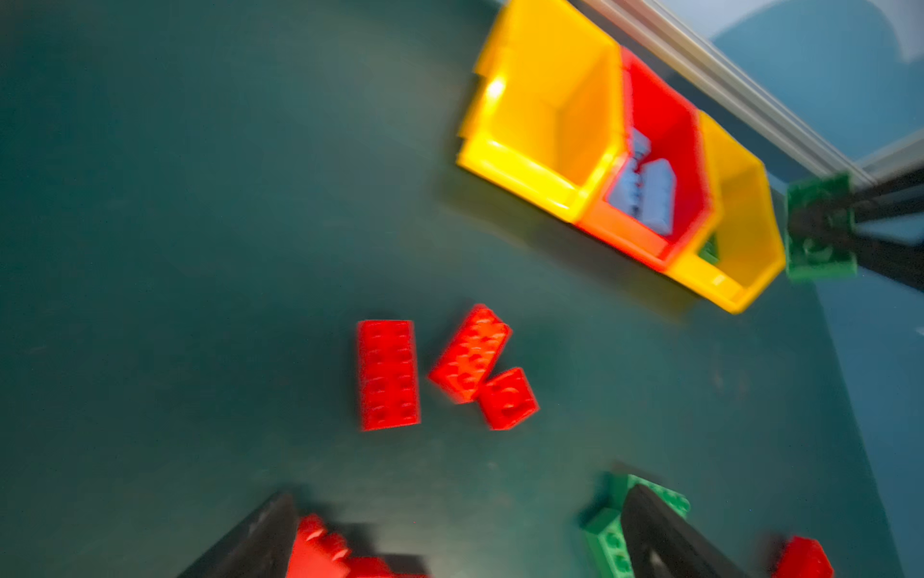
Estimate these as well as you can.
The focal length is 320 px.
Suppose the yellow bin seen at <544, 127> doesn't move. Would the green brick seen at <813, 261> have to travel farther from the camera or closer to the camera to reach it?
Farther
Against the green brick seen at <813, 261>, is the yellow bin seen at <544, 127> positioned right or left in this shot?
Left
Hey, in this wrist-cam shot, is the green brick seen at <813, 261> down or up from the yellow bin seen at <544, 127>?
Down
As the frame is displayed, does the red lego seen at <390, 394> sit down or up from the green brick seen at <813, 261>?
Down
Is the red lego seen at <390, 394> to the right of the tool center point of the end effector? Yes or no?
No
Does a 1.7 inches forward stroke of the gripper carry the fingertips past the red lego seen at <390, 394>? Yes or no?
No
